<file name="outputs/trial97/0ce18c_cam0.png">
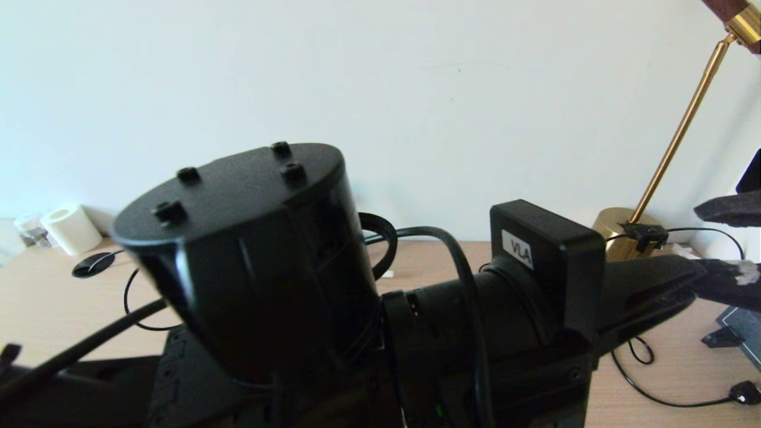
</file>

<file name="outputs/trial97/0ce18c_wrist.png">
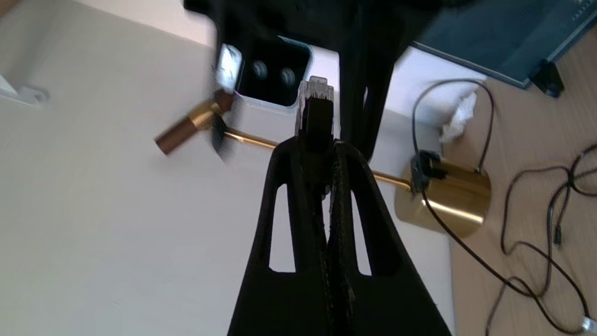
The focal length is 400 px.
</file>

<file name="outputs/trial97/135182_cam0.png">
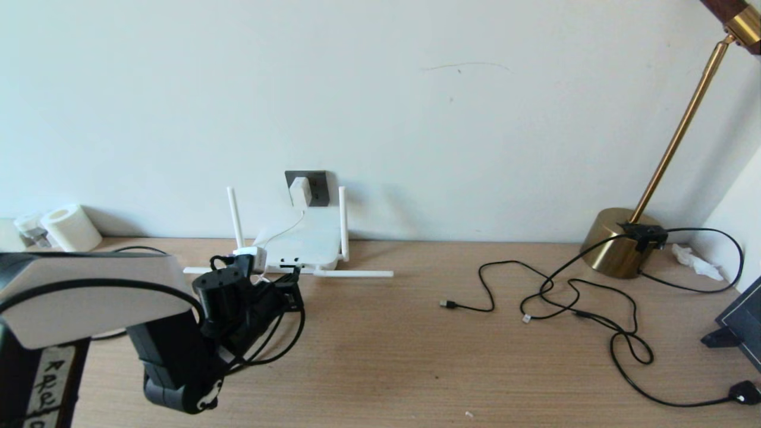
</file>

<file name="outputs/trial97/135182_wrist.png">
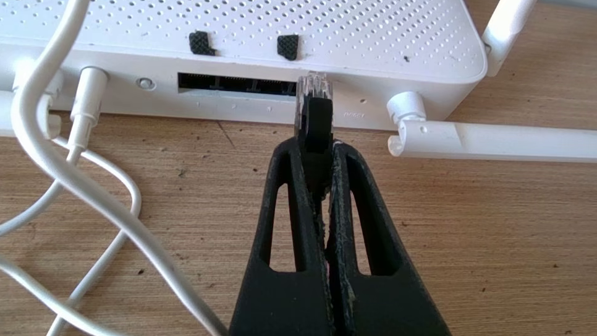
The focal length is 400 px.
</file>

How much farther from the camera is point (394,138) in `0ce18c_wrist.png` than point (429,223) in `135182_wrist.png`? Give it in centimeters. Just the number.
62.8

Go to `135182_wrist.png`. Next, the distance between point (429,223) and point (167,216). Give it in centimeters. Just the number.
9.9

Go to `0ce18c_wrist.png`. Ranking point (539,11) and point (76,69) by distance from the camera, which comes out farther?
point (76,69)

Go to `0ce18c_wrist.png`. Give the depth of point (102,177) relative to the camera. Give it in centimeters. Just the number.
60.1

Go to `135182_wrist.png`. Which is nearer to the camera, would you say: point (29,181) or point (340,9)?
point (29,181)

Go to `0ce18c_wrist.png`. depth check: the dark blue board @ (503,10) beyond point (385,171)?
Nope.

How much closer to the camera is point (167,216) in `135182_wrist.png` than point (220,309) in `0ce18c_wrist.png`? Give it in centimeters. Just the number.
40.0

